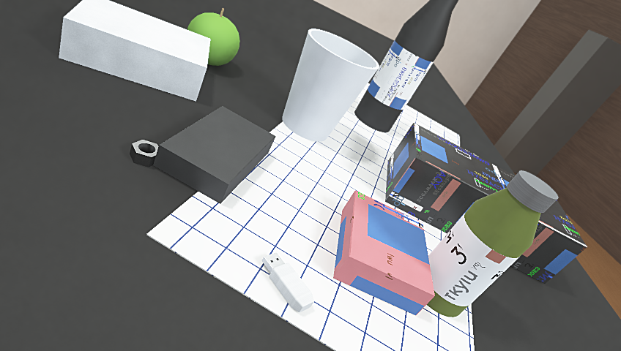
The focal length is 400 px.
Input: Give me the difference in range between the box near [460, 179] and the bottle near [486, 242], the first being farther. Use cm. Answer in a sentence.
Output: The box near [460, 179] is farther by 11.3 cm.
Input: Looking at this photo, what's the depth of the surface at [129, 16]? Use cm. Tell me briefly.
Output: Around 41.4 cm.
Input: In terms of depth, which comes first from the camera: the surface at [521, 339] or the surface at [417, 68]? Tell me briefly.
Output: The surface at [521, 339], by the look of it.
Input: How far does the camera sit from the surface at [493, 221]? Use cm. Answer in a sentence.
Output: It's about 28.1 cm away.
